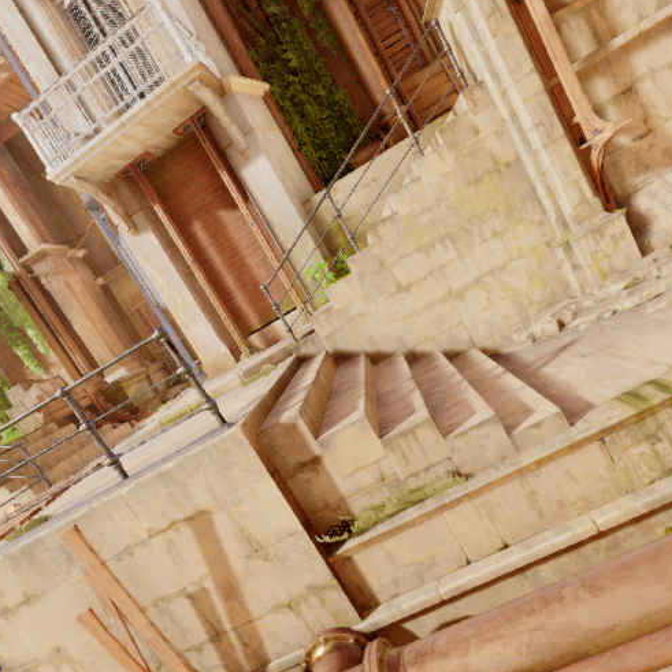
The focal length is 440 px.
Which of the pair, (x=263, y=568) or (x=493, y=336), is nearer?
(x=263, y=568)

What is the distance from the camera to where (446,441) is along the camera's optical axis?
3.60 metres

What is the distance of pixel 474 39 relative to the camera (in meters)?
5.69

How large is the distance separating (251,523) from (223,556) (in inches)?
16.1

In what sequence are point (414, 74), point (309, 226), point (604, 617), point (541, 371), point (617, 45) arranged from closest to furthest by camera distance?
point (604, 617)
point (541, 371)
point (617, 45)
point (309, 226)
point (414, 74)

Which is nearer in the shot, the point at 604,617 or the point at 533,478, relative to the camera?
the point at 604,617

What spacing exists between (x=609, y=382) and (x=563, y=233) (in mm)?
2749

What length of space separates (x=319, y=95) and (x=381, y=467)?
30.0 feet

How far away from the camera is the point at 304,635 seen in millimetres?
3743

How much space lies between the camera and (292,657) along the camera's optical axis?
12.3 feet

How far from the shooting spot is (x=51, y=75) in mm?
8729

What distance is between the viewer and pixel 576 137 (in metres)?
5.85

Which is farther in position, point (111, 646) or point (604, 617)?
point (111, 646)

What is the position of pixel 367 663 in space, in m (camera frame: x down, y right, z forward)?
(2.46, 0.24, 3.17)

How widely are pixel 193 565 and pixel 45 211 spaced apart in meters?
15.1

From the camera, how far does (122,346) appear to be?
1402 centimetres

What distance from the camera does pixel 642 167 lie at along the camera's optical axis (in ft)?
19.6

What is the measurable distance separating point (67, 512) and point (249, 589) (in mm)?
1777

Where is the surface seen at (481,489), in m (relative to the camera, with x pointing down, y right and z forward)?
(1.26, 1.19, 3.52)

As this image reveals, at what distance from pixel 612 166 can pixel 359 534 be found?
578 centimetres

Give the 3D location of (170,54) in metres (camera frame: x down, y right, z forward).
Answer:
(-5.23, -3.08, 8.45)

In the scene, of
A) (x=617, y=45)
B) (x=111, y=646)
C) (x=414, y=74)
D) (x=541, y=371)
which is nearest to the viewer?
(x=111, y=646)

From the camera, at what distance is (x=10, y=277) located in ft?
43.3
